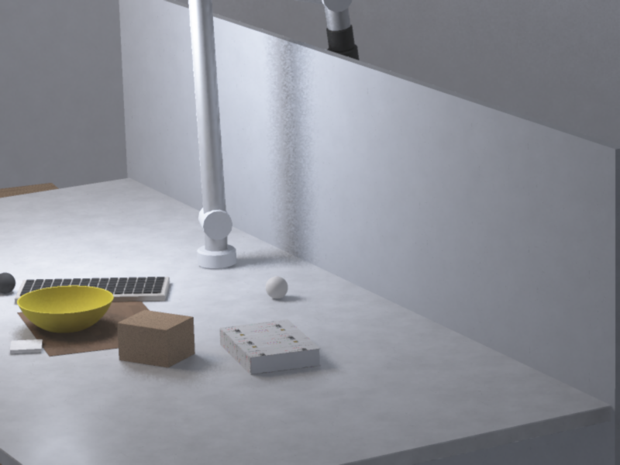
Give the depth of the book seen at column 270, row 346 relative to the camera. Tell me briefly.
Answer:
Around 490cm.
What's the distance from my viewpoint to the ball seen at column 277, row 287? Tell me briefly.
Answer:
The ball seen at column 277, row 287 sits about 529cm away.
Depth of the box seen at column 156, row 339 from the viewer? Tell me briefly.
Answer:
About 491cm.
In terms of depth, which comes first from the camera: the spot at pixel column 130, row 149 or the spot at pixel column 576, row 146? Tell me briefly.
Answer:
The spot at pixel column 576, row 146, it seems.
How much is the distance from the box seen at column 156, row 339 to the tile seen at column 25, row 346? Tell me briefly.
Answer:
roughly 28cm
